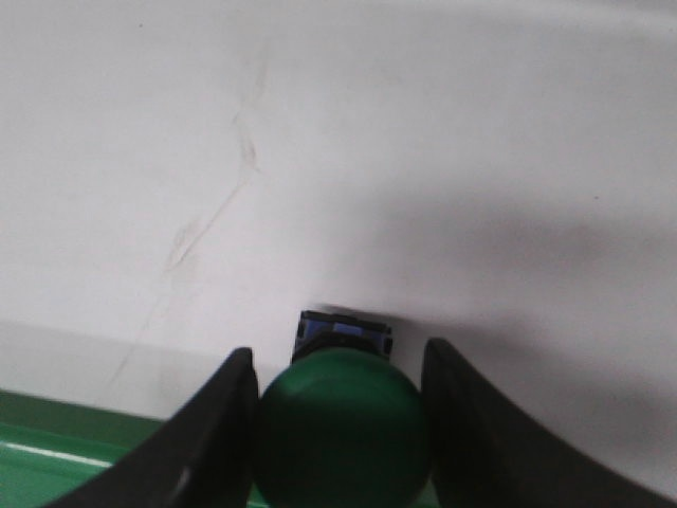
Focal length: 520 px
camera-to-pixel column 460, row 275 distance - 7.2 inches
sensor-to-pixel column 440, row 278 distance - 7.2 inches
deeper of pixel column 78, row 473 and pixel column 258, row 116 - pixel column 258, row 116
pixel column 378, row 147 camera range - 7.3 inches
